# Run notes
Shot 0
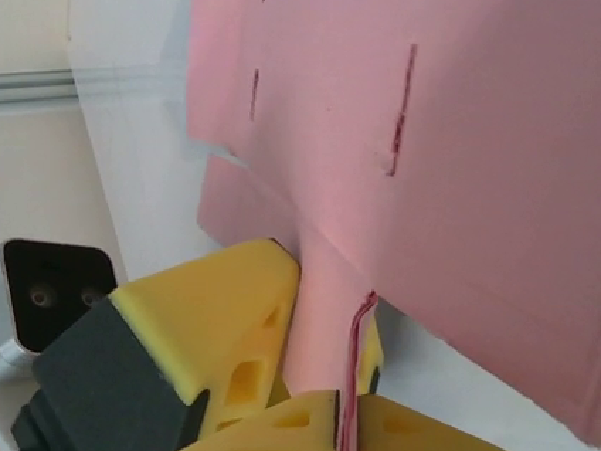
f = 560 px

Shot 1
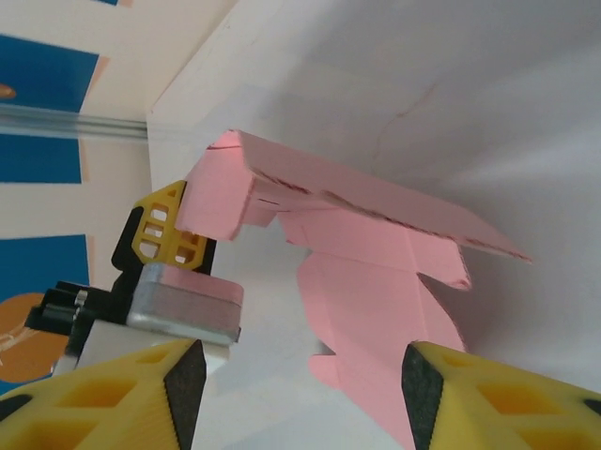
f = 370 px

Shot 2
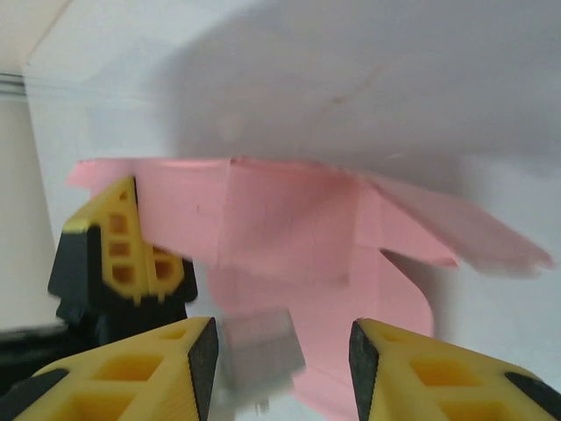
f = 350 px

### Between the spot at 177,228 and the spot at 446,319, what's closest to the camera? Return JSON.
{"answer": "spot at 177,228"}

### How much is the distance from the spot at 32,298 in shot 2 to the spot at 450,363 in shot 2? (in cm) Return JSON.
{"answer_cm": 81.7}

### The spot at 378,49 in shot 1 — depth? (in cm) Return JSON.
{"answer_cm": 29.5}

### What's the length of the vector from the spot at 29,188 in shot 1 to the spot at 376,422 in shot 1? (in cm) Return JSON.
{"answer_cm": 77.0}

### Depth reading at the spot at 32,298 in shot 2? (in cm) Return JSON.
{"answer_cm": 67.8}

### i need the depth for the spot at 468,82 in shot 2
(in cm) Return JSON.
{"answer_cm": 17.2}

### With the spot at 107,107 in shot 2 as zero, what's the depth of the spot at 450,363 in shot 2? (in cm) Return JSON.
{"answer_cm": -36.3}

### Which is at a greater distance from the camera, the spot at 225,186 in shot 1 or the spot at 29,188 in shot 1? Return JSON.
{"answer": "spot at 29,188 in shot 1"}

